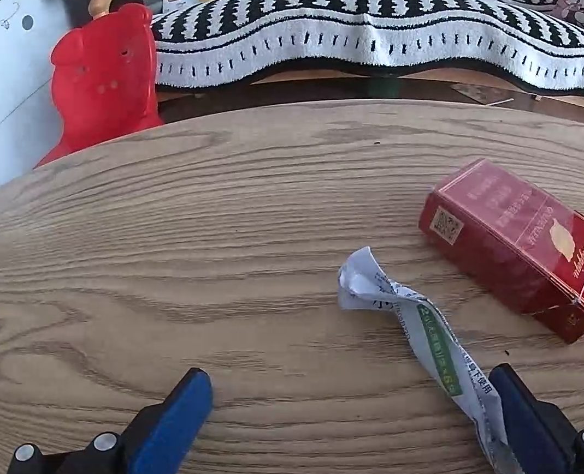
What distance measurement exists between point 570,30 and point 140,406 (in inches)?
42.80

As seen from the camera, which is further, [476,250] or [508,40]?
[508,40]

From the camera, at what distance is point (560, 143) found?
0.650 feet

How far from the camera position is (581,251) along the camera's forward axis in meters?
0.103

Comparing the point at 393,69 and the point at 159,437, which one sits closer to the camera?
the point at 159,437

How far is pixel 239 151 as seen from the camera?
0.720 feet

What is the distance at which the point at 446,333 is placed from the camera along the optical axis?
10.0cm

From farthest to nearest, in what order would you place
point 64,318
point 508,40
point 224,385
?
point 508,40
point 64,318
point 224,385

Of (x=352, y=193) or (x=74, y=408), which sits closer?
(x=74, y=408)

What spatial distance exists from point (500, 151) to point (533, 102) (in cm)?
154.2

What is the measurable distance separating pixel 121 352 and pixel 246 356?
6.0 centimetres

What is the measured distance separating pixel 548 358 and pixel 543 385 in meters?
0.013

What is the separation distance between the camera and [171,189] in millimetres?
203

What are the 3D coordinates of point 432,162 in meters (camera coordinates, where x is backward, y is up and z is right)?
(-0.189, 0.048, 0.084)

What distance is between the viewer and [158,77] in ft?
2.474

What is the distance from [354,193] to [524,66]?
780 mm

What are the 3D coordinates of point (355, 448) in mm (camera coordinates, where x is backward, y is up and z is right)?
(-93, -70, 19)

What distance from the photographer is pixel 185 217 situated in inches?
7.18

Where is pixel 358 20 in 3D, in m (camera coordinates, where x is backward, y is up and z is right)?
(-0.628, 0.490, 0.124)

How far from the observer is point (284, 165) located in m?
0.202

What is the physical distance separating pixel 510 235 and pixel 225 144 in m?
0.188

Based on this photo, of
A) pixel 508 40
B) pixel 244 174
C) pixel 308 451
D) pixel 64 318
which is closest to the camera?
pixel 308 451

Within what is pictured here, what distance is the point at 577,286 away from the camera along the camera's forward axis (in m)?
0.093
